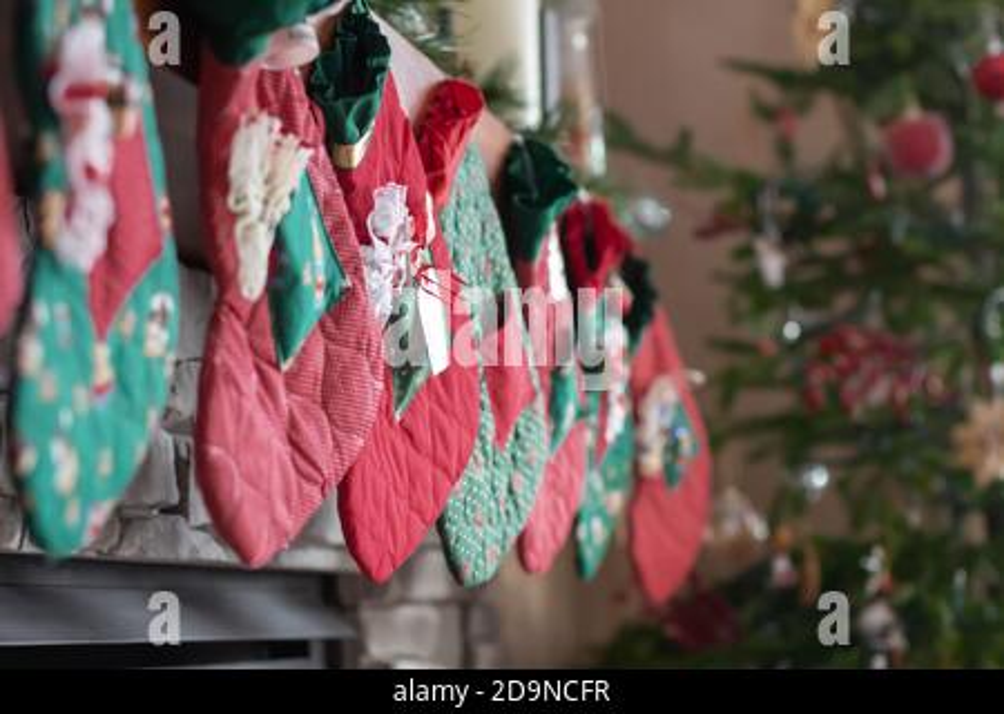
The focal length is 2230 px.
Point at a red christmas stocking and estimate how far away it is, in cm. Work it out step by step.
Position in the image: (277, 315)
Opposite edges: (259, 65), (286, 543)
Size in pixels = √((286 − 259)² + (543 − 65)²) = 479 px
Physical size ≈ 31.7 cm
Depth = focal length × physical size ÷ size in pixels = 2230 × 31.7 ÷ 479 = 147.6 cm
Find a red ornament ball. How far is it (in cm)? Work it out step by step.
Position in the image: (920, 146)
Opposite edges: (884, 137), (953, 152)
Size in pixels = √((953 − 884)² + (152 − 137)²) = 71 px
Physical size ≈ 7.9 cm
Depth = focal length × physical size ÷ size in pixels = 2230 × 7.9 ÷ 71 = 248.1 cm
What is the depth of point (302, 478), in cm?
148.8
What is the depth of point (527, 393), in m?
1.84
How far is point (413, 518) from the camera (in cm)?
161.9
